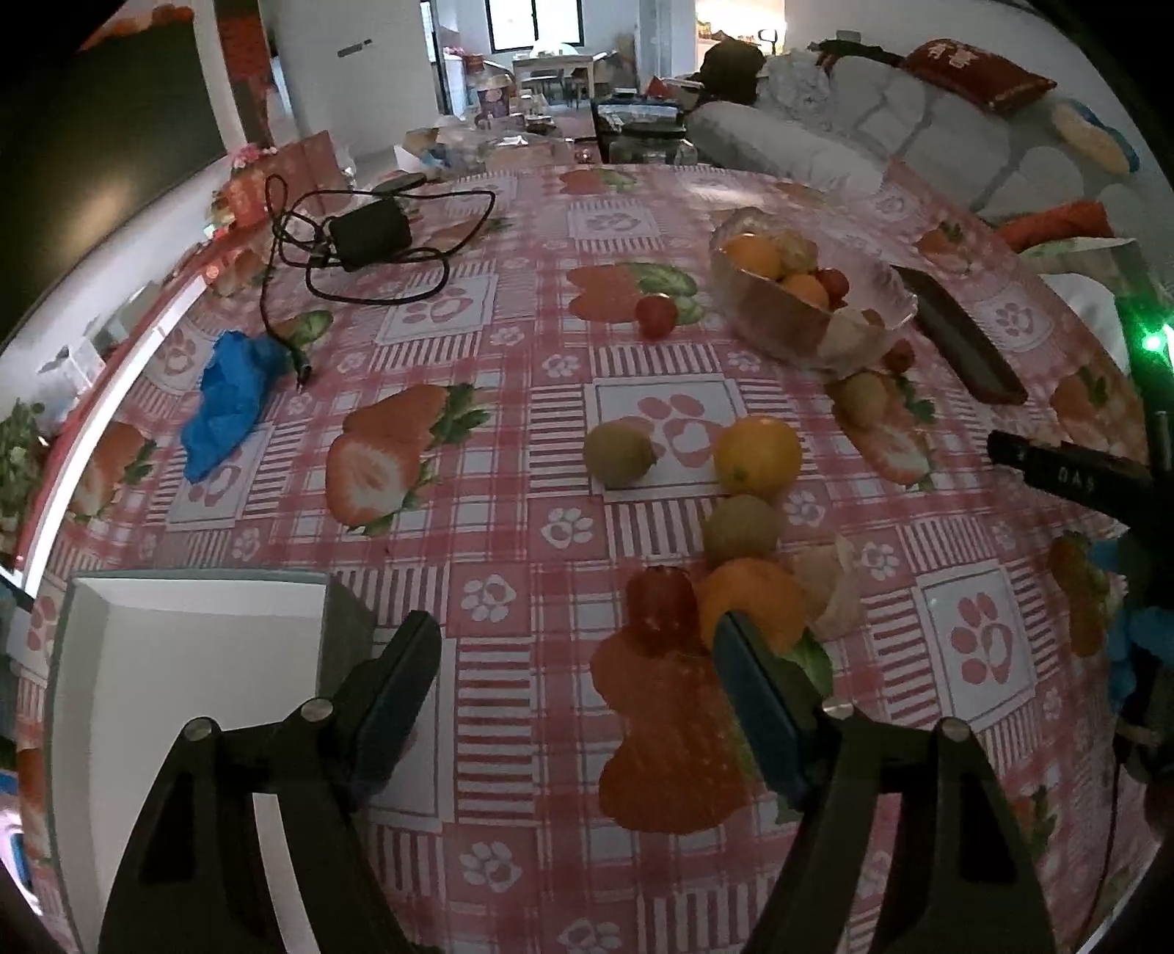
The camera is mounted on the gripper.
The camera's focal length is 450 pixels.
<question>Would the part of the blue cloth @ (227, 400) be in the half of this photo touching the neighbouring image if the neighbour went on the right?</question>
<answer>no</answer>
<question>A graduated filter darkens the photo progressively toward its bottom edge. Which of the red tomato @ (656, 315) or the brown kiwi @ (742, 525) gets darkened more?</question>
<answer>the brown kiwi</answer>
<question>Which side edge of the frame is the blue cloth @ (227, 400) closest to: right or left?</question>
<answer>left</answer>
